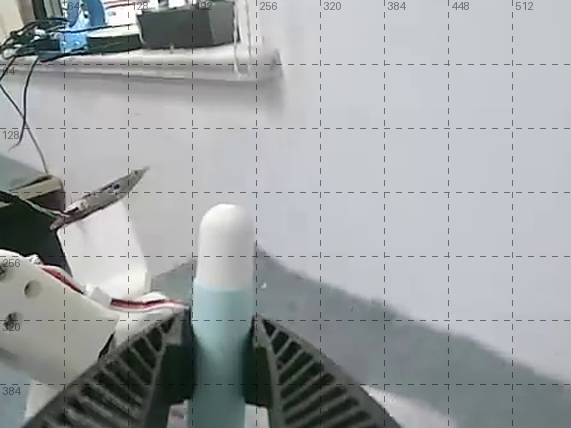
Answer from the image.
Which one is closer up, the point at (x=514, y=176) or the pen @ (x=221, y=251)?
The pen @ (x=221, y=251).
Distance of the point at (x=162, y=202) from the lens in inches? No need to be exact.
36 inches.
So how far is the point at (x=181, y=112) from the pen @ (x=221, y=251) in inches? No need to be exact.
27 inches.
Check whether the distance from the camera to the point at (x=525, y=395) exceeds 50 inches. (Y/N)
N.
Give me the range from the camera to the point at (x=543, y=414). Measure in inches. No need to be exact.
18 inches.
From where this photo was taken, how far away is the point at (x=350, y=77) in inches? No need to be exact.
22 inches.
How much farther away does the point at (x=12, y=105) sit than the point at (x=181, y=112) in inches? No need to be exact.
18 inches.
